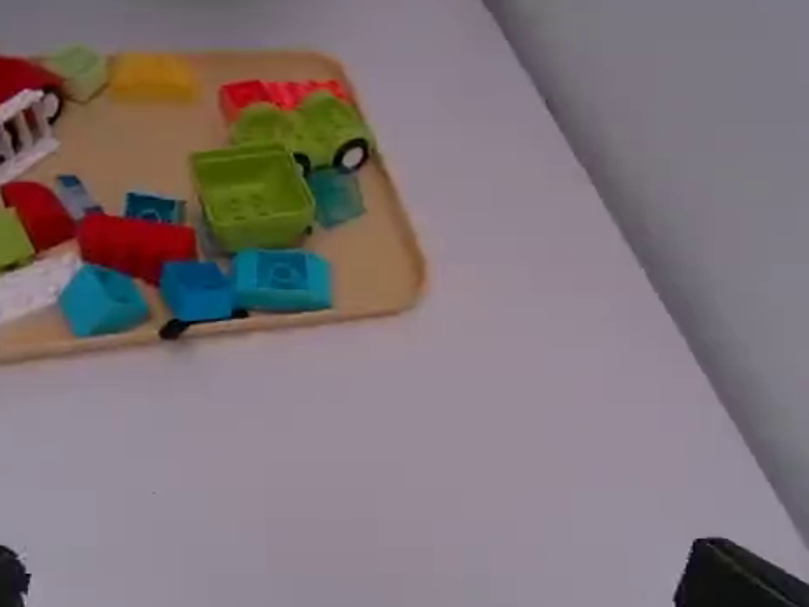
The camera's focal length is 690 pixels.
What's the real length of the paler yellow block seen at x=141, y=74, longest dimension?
Around 61 millimetres.
